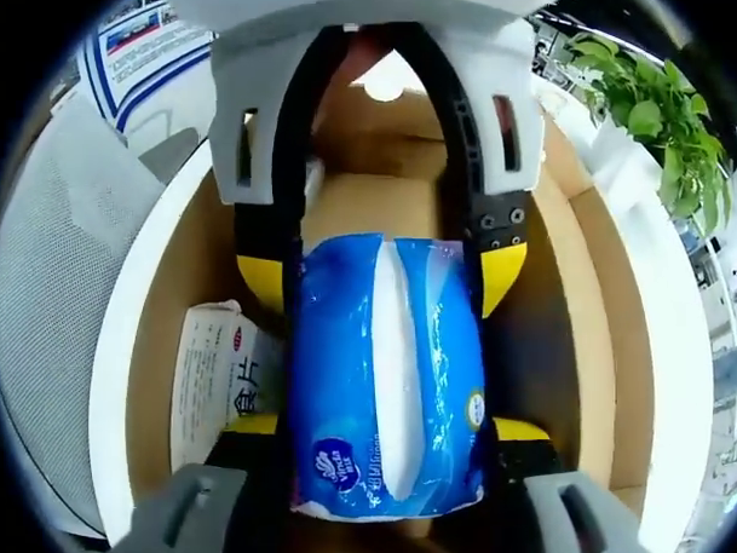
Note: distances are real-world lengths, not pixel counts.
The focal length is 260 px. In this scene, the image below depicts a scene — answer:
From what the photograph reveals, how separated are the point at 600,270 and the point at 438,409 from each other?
21.3 centimetres

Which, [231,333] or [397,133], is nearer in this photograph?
[231,333]

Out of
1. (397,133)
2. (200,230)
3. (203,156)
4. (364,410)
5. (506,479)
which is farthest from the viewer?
(203,156)

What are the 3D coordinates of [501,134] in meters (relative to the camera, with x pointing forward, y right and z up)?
(0.064, 0.041, 0.046)

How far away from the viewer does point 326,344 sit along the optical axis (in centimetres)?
8.8

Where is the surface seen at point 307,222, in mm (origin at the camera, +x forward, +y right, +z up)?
(188, -46, 42)

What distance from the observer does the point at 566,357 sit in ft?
0.224

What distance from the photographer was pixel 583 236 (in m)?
0.184

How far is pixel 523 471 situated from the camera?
48 mm

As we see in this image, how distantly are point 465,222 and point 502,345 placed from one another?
6.4cm

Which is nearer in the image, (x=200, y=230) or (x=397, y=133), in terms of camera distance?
(x=200, y=230)

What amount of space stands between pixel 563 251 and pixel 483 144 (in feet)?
0.201

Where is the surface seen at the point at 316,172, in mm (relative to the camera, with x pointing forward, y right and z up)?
(178, -40, 78)

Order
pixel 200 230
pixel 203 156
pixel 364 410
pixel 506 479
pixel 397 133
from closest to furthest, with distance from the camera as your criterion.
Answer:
pixel 506 479
pixel 364 410
pixel 200 230
pixel 397 133
pixel 203 156

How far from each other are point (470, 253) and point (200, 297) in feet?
0.392

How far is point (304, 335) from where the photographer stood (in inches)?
3.75

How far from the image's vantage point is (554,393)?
0.069 metres

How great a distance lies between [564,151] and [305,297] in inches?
9.77

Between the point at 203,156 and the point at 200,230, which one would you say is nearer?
the point at 200,230

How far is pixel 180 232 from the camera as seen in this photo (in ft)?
0.274

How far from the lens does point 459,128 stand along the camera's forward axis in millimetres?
67

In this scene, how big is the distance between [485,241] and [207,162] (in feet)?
0.973

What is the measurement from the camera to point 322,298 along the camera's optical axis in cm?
10.0
